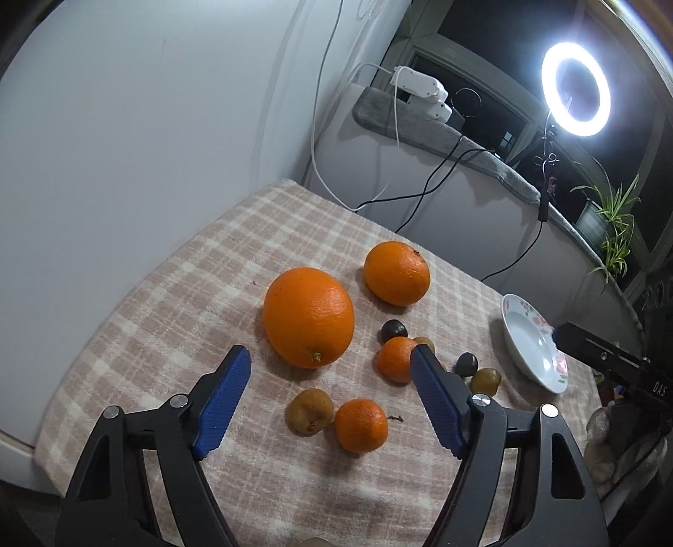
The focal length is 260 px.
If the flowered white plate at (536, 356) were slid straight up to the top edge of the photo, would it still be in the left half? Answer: no
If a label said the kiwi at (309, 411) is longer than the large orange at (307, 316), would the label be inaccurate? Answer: yes
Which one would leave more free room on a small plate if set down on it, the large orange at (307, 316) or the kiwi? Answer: the kiwi
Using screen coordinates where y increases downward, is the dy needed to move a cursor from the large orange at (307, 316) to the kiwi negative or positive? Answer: positive
